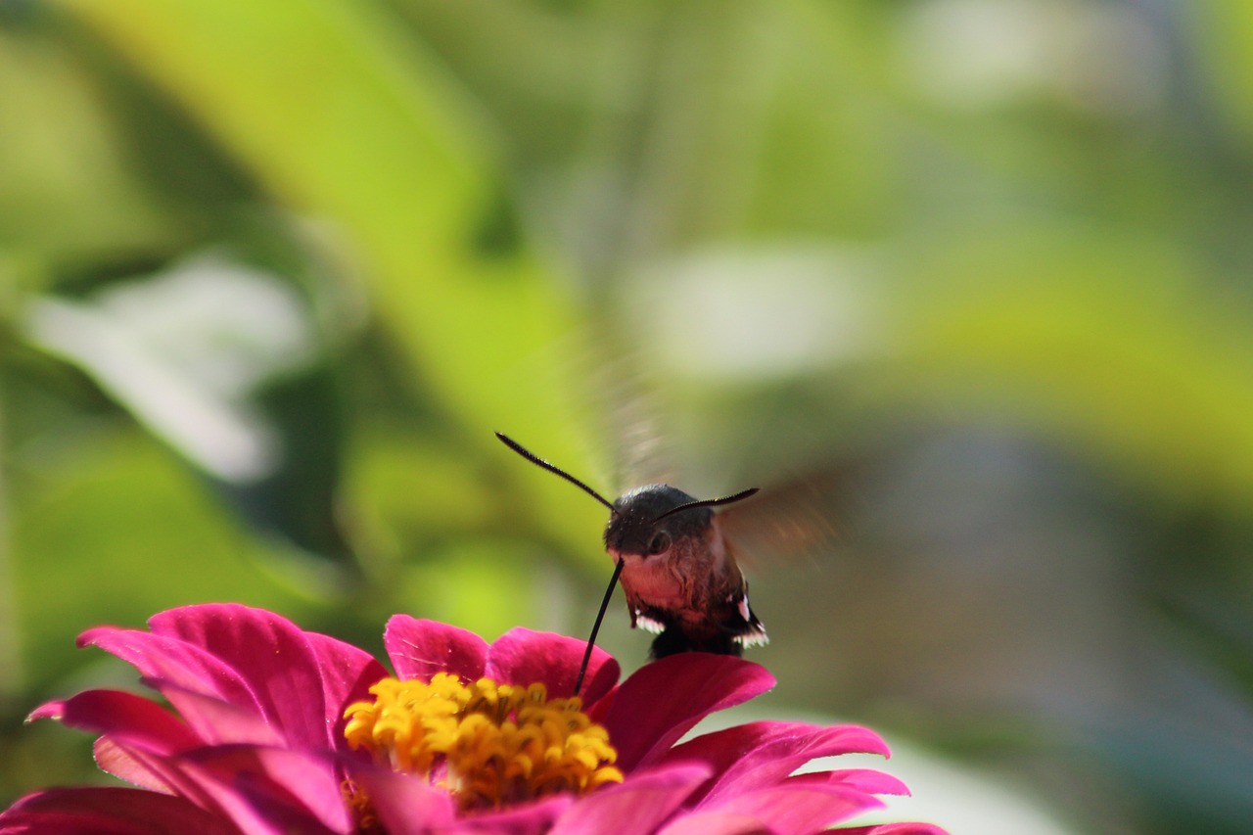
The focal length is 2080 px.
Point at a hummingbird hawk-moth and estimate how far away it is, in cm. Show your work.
Location: (672, 568)
Edge pixels: (499, 433), (742, 651)
Apparent span = √((742 - 499)² + (651 - 433)²) = 326 px
True span ≈ 3.0 cm
Depth = focal length · true span / apparent span = 2080 · 3.0 / 326 = 19.1 cm
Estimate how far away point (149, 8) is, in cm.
27.3
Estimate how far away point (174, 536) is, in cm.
26.1
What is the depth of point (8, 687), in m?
0.249
